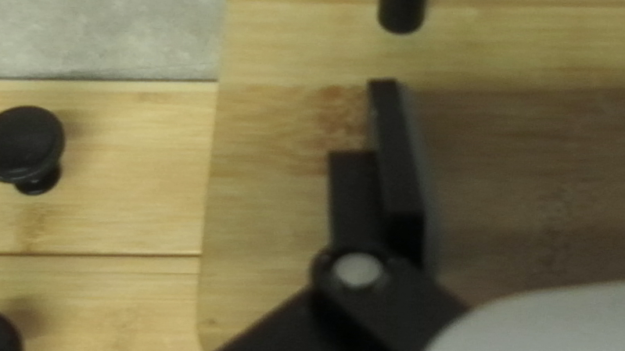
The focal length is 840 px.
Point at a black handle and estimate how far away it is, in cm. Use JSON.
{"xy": [18, 145], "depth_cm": 30.5}
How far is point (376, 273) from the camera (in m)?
0.106
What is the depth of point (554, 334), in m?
0.078
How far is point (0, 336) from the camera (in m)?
0.264
